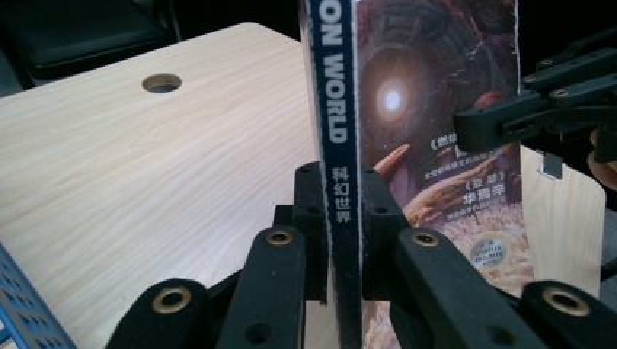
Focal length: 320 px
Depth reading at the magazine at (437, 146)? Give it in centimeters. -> 17.4
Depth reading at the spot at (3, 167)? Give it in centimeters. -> 29.3
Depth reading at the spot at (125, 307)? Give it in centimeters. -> 22.1
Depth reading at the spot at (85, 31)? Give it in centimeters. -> 90.4
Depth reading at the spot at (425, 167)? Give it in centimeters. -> 17.6
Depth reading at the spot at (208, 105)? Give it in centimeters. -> 39.3
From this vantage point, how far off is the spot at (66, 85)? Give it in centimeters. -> 39.0
